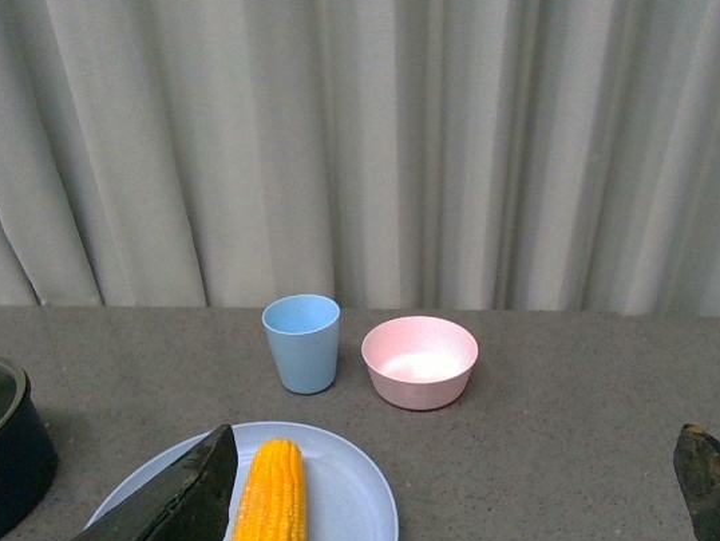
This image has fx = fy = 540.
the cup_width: 6.7 centimetres.
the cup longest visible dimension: 10.5 centimetres.
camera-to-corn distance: 35.2 centimetres.
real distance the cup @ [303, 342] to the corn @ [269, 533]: 19.9 centimetres.
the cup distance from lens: 51.0 centimetres.
